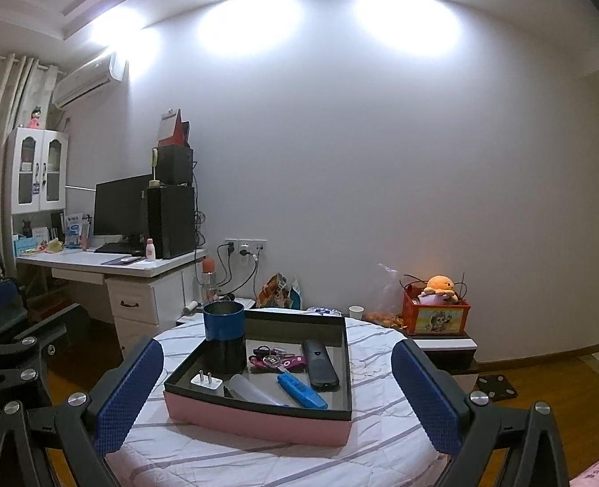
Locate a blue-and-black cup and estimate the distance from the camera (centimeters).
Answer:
[225, 337], 37.6 centimeters

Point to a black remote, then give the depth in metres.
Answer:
(319, 370), 0.404 metres

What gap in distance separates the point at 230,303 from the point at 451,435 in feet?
1.315

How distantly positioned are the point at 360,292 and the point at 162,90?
1.774 meters

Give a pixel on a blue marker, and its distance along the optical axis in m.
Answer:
(302,391), 0.341 m

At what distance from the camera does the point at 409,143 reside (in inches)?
51.34

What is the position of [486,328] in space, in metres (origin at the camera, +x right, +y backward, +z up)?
(1.176, -1.348, -0.497)

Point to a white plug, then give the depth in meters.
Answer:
(206, 384), 0.294 meters

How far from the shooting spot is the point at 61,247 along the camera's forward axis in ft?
4.761

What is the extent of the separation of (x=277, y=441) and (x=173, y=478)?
0.434 feet

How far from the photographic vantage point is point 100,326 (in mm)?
1774

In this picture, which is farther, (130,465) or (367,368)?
(367,368)

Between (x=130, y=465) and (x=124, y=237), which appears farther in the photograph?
(x=124, y=237)

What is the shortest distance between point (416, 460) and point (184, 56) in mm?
2098

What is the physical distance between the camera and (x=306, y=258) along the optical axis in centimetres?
145.2

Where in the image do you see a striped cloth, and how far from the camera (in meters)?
[325, 470], 0.212 meters

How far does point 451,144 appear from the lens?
4.173 feet

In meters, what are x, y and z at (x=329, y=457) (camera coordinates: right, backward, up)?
(0.039, -0.231, -0.233)

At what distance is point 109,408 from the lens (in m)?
0.057

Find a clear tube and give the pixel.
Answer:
(252, 392)

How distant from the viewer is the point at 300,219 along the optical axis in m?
1.431

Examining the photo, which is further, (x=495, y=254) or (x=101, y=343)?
(x=101, y=343)

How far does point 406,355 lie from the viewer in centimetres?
9.9
